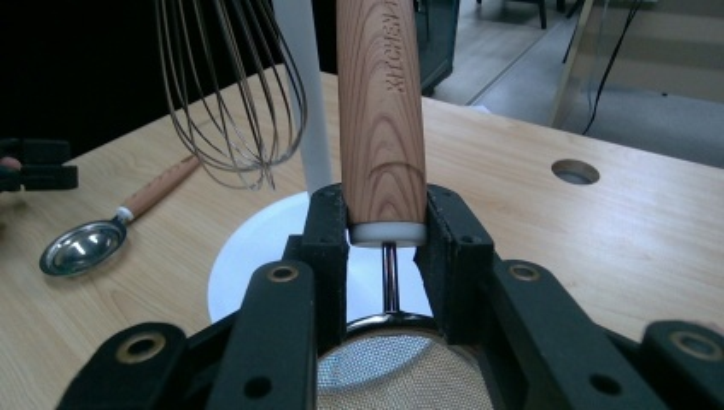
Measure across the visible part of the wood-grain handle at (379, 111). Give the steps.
Actual size ≈ 2.2 cm
Opposite edges: (340, 113), (420, 110)
Apparent size = √((420 - 340)² + (113 - 110)²) = 80 px
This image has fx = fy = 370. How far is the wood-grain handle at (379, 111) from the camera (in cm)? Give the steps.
Distance from the camera = focal length · actual size / apparent size = 370 · 2.2 / 80 = 10.2 cm
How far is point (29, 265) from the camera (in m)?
0.35
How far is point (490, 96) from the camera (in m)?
2.03
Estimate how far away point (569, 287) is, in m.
0.30
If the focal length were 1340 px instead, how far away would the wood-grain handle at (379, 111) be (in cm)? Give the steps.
Distance from the camera = focal length · actual size / apparent size = 1340 · 2.2 / 80 = 36.9 cm
